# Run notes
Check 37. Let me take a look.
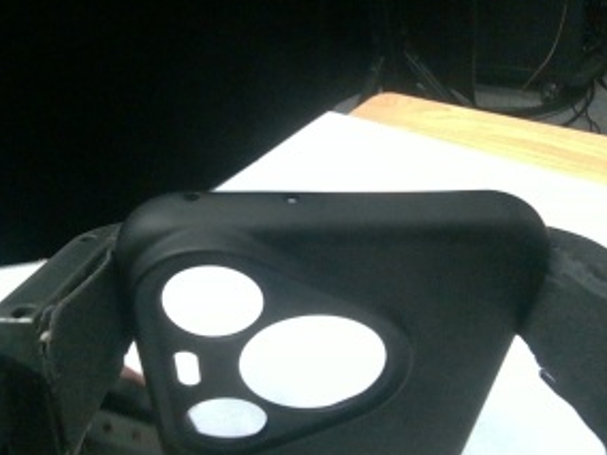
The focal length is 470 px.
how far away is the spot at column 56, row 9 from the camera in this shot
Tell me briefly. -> Somewhere near 86.6 cm.
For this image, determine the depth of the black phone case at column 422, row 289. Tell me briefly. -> Maybe 8.3 cm.
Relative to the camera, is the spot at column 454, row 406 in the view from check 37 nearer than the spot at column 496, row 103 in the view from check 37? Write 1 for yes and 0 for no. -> 1
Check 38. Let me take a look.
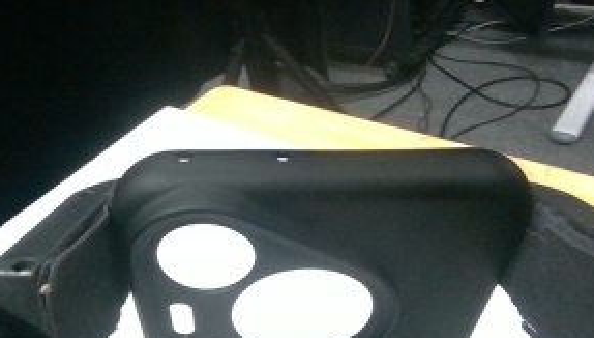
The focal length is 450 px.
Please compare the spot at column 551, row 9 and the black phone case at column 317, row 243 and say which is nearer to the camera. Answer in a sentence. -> The black phone case at column 317, row 243 is closest.
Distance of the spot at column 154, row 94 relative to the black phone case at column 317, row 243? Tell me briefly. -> approx 138.5 cm
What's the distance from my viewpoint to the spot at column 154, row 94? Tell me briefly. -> 136.9 cm.
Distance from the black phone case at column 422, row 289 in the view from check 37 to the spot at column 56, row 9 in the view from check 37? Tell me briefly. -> About 102.5 cm.
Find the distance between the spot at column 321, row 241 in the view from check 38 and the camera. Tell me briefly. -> 8.1 cm.
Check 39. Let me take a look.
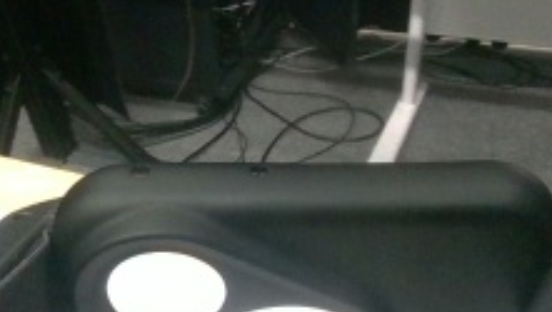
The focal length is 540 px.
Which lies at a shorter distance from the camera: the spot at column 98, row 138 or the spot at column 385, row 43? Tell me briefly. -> Going with the spot at column 98, row 138.
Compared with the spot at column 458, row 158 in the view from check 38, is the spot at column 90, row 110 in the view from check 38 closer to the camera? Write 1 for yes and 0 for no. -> 0
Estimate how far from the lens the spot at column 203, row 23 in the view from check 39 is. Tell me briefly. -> Looks like 157.6 cm.
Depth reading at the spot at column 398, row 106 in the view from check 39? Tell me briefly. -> 173.3 cm.
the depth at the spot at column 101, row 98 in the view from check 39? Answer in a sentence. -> The spot at column 101, row 98 in the view from check 39 sits about 158.3 cm away.
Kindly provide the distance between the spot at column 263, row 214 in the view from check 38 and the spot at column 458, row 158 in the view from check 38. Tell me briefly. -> Straight line: 3.6 cm.
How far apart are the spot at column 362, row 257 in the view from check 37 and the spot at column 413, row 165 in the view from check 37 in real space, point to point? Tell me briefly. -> About 41.4 cm.
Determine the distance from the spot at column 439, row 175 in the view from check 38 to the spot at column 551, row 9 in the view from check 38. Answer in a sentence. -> The distance is about 168.7 cm.
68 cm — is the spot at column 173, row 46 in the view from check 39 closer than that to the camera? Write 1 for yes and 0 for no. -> 0
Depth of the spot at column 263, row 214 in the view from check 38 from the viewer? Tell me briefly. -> 7.7 cm.
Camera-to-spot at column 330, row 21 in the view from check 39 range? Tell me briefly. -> Around 178.3 cm.
